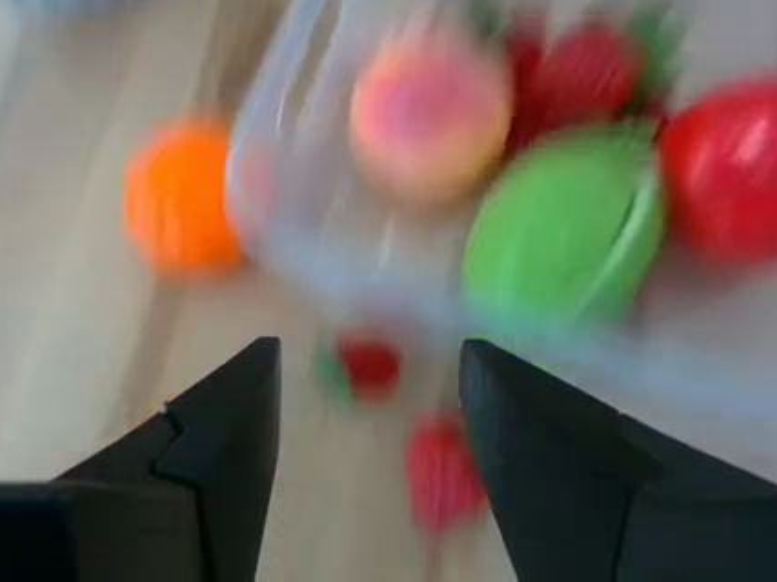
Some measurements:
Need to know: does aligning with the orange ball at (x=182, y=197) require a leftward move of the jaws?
Yes.
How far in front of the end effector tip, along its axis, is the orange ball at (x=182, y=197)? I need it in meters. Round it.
0.09 meters.
